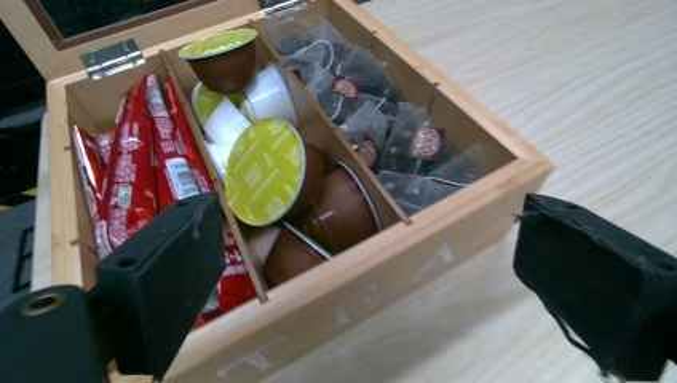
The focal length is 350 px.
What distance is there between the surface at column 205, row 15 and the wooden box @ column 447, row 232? I'd say 9.5 inches.
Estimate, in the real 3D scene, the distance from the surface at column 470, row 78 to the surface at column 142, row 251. Best guess: 12.8 inches.
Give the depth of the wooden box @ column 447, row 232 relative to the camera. Close to 6.3 inches.
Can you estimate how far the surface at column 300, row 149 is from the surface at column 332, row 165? They're about 2.2 inches apart.
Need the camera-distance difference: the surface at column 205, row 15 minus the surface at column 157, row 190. Looks like 3.1 inches.
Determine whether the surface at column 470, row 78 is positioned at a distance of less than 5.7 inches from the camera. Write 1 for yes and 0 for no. 0
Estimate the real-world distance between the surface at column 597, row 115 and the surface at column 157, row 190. Looks like 13.2 inches.
